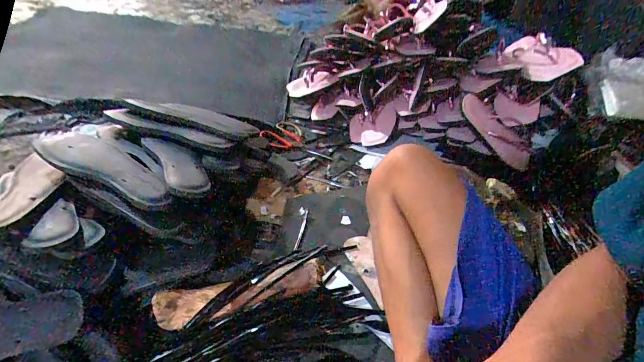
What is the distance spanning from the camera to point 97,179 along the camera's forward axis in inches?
21.50

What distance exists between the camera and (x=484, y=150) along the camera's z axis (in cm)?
83.5

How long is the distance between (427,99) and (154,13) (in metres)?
1.141

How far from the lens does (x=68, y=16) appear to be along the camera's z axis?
1.217 metres

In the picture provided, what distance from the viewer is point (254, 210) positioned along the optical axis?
72.2 centimetres

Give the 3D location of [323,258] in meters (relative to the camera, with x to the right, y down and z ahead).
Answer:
(0.003, 0.142, 0.628)

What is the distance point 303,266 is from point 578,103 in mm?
719

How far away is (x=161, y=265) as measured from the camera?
21.07 inches

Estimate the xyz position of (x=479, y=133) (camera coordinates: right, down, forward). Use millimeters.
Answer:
(371, -113, 809)

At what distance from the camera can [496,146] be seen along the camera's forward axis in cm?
83.0

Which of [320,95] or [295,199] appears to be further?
[320,95]

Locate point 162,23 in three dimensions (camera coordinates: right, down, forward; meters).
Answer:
(-0.638, -0.629, 1.367)

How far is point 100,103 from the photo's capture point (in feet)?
2.993

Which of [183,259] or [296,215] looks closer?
[183,259]

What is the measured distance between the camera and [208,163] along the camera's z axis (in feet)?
2.149

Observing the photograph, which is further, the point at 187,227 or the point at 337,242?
the point at 337,242

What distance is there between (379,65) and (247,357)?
2.511 feet

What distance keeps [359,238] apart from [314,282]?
0.156 m

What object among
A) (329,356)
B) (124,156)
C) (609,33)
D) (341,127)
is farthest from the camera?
(341,127)

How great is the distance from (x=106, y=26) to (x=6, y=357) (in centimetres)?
118.9

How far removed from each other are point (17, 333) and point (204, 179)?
0.333 m

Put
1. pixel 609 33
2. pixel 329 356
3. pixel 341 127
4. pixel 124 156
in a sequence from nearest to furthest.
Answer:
pixel 329 356
pixel 124 156
pixel 609 33
pixel 341 127

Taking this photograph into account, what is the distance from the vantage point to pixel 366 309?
22.64 inches
